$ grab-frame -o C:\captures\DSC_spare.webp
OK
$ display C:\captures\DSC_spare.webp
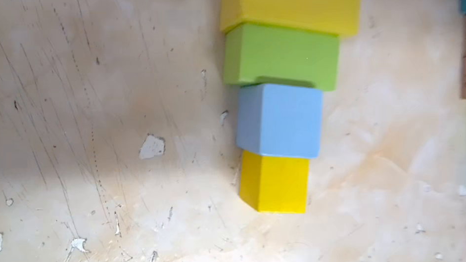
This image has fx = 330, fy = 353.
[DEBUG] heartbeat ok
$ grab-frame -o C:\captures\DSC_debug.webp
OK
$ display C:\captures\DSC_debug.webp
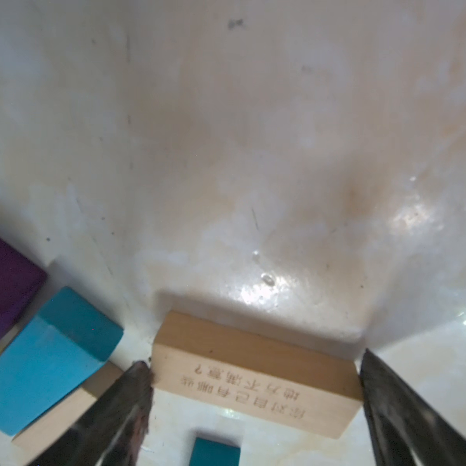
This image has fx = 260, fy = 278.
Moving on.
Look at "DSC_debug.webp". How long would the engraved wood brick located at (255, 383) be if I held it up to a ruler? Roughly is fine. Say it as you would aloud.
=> Seven centimetres.
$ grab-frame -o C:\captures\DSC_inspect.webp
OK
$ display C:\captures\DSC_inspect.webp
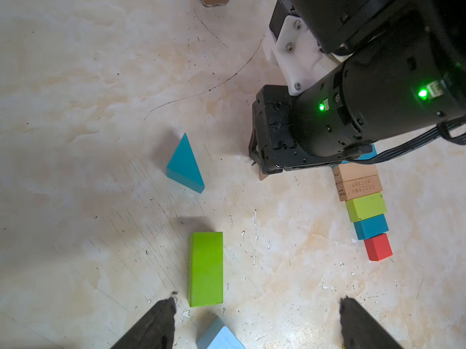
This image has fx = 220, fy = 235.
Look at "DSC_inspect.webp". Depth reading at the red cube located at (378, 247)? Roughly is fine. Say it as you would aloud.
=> Thirty centimetres.
